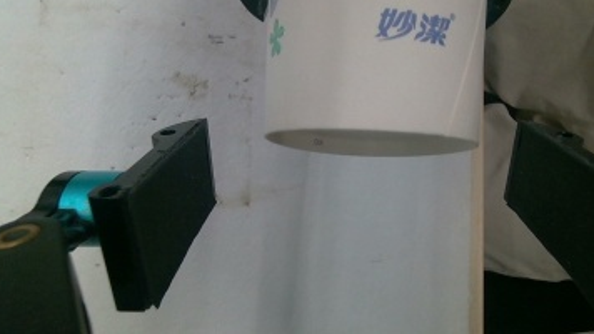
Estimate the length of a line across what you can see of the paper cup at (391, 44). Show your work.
Actual size ≈ 5.0 cm
Opposite edges: (269, 44), (483, 44)
Size in the image = 483 − 269 = 214 px
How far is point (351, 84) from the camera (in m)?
0.07
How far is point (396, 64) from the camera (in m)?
0.07
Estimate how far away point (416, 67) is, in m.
0.07
